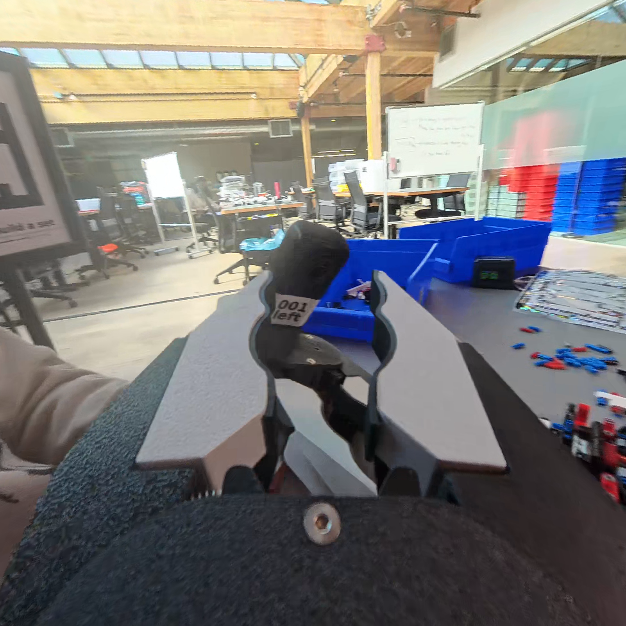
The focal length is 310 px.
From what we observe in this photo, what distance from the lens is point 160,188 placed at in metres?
4.769

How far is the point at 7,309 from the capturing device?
2695 millimetres

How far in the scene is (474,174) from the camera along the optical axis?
14.427ft

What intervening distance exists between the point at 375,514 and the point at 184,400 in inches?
1.91

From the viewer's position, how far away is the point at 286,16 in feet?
14.138

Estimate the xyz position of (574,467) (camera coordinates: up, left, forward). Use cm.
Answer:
(-3.0, -5.1, 6.0)

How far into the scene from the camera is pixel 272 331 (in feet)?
0.756

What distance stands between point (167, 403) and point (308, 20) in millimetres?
6057

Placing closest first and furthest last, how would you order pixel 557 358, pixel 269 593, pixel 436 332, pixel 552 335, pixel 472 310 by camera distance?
pixel 269 593, pixel 436 332, pixel 557 358, pixel 552 335, pixel 472 310

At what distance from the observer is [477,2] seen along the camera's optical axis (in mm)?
4350

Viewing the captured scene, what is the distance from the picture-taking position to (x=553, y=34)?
360.2cm

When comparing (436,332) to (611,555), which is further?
(436,332)

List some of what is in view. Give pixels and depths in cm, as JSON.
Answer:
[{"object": "sticker sheet", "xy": [586, 301], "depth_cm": 48.4}]

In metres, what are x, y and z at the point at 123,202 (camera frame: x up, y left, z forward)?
(1.610, 2.723, 4.628)

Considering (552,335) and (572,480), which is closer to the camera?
(572,480)

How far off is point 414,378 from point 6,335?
382mm

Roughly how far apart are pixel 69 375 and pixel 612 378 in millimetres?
565

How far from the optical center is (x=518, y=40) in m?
3.915
